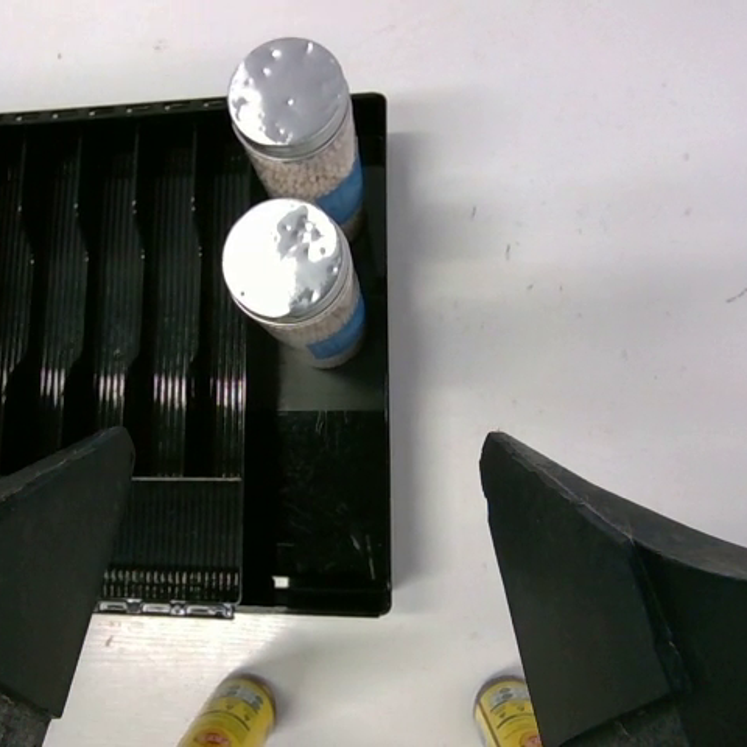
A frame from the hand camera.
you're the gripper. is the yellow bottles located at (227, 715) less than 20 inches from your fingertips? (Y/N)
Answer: Y
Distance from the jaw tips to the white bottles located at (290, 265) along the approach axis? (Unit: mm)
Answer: 128 millimeters more.
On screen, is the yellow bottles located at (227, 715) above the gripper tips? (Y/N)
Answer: N.
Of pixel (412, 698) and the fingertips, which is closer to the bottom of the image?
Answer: Pixel (412, 698) is nearer the bottom of the image than the fingertips.
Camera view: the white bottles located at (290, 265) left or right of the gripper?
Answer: From what I can see, left.
